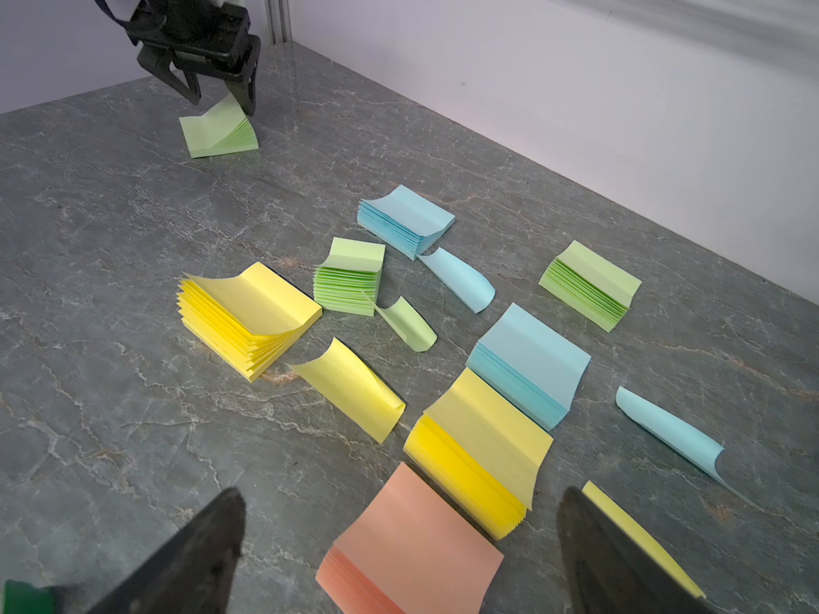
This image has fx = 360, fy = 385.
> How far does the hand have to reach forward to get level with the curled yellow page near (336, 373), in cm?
16.2
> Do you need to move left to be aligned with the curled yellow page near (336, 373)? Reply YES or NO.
YES
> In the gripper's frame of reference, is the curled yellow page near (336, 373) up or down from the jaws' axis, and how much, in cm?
down by 7.7
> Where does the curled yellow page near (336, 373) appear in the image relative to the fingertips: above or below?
above
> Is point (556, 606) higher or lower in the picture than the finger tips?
lower
